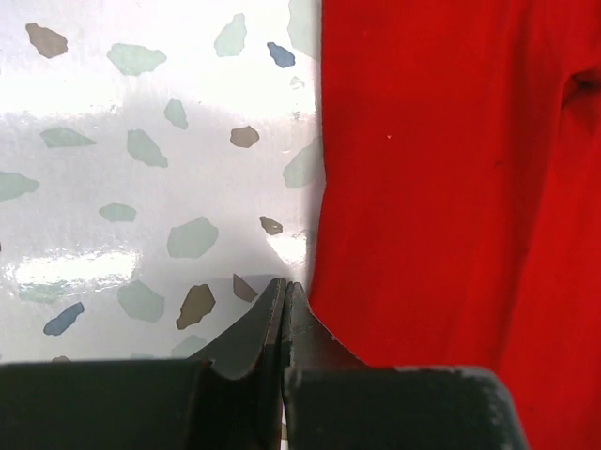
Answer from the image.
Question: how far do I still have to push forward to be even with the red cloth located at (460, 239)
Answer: 2.5 centimeters

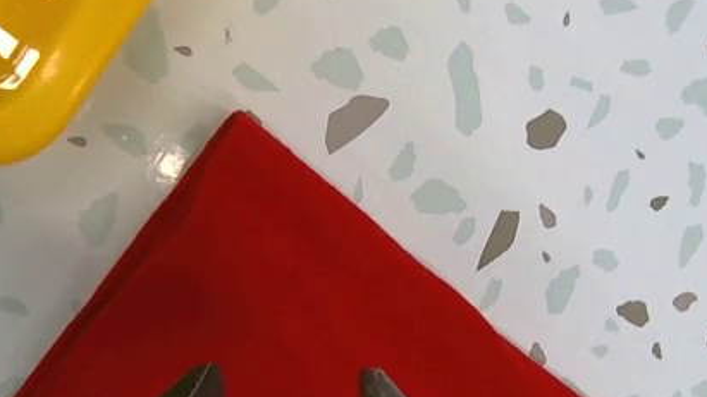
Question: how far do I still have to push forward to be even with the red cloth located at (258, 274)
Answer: 6.4 centimeters

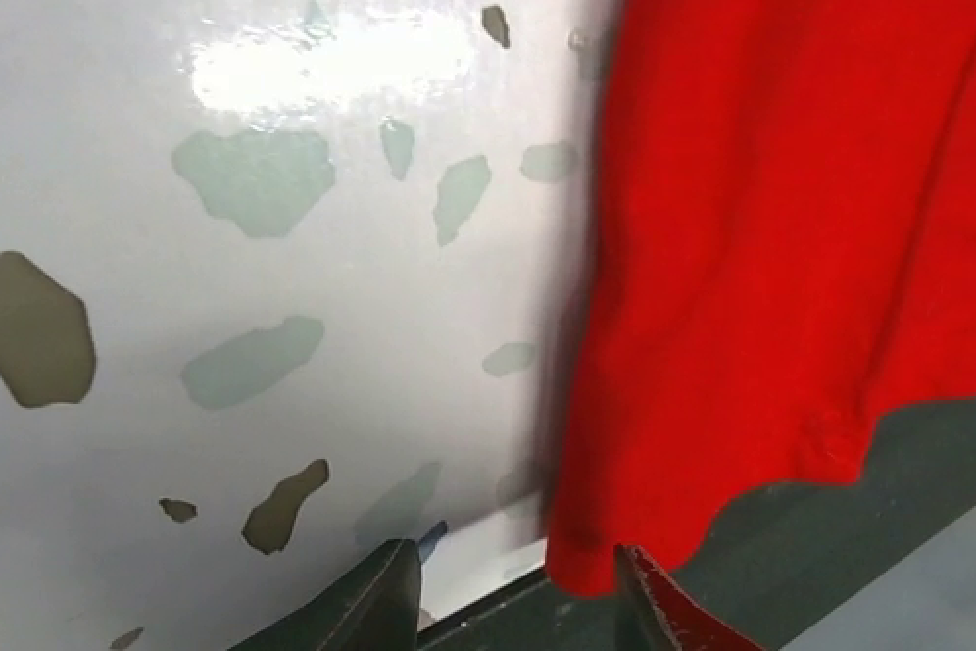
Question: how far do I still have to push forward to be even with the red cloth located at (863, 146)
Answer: 6.9 centimeters

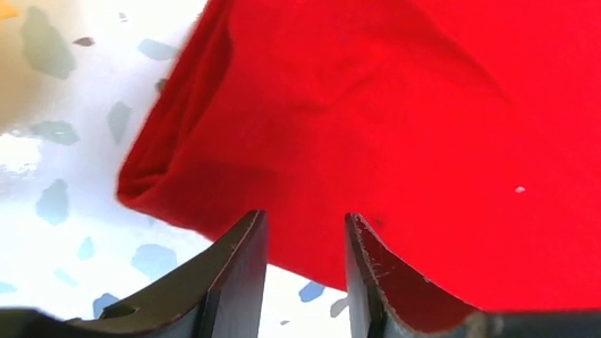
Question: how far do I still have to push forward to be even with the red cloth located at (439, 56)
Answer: 8.1 centimeters

